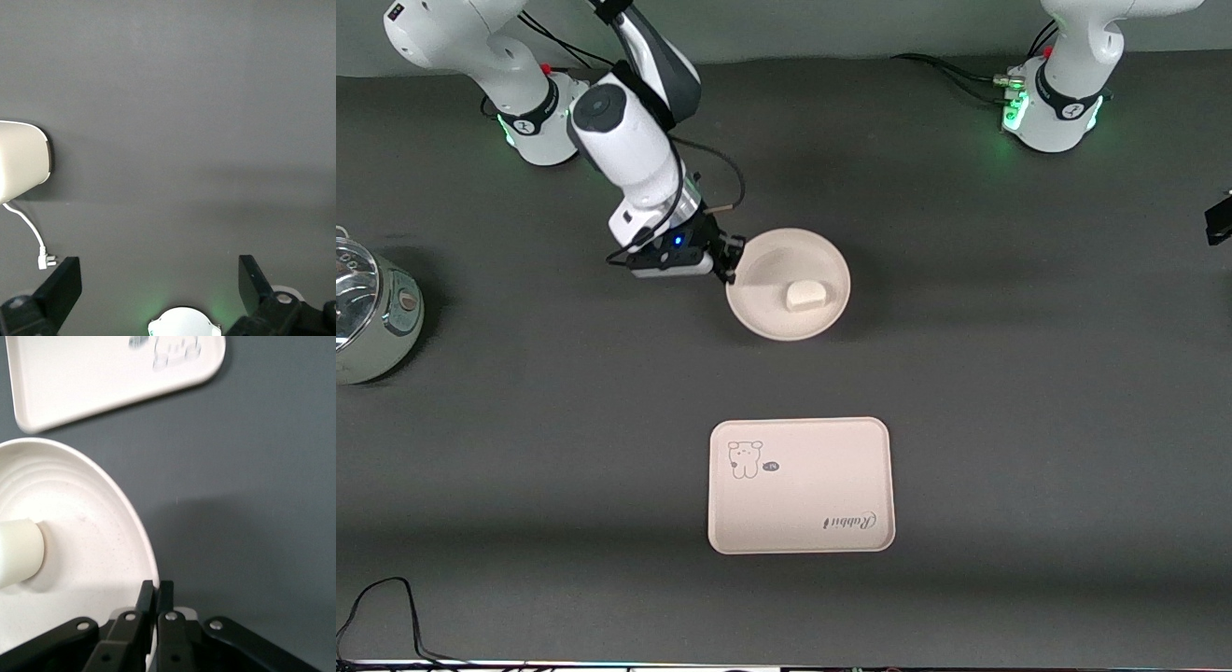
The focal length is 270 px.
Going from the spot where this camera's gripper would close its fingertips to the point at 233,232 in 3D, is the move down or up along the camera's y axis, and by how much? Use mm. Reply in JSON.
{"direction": "down", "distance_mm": 82}

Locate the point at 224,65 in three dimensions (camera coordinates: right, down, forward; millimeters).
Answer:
(108, -195, 514)

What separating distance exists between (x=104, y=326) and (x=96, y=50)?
2.266ft

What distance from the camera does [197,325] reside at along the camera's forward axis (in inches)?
25.53

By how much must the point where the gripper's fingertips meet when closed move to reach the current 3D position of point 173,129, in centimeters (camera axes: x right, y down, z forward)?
(1.7, -14.3, 39.7)

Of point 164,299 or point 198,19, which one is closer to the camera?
point 198,19

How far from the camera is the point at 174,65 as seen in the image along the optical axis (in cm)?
52.5

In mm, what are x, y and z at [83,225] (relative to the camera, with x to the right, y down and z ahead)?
(-201, 138, 652)

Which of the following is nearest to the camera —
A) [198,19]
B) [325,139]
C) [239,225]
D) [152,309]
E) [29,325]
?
[29,325]

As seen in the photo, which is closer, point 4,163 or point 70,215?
point 4,163

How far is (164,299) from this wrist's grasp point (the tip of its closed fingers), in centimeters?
58.7

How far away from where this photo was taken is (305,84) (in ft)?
1.66

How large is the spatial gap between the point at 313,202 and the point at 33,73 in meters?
0.65

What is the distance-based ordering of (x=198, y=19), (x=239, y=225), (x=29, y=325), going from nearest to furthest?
(x=29, y=325), (x=198, y=19), (x=239, y=225)

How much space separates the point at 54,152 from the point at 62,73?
16.8 centimetres

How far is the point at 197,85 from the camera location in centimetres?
53.1

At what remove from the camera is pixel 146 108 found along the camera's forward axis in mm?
555

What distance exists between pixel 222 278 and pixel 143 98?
1.496ft

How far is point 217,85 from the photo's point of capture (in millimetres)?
526

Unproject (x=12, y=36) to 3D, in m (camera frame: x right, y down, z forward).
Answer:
(-0.307, -0.260, 0.547)

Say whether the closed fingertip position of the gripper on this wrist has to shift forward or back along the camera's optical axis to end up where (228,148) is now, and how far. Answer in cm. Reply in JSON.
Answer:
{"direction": "forward", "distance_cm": 39.4}

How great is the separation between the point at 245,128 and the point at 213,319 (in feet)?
1.62

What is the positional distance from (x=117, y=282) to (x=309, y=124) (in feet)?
1.90

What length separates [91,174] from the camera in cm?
61.2

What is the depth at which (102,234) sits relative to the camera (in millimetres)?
653

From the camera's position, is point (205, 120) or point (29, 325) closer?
point (29, 325)

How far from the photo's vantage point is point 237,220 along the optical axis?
1.972ft
